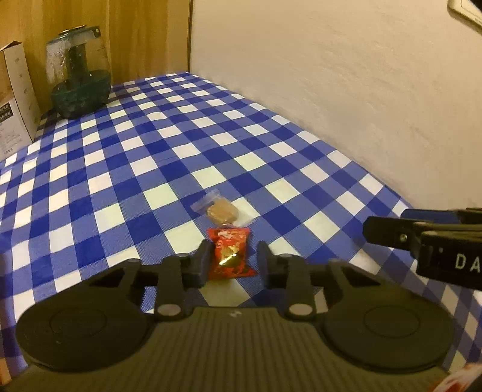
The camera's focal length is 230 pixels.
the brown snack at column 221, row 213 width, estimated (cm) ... 2
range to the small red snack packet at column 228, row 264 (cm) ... 15
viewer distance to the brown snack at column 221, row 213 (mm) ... 186
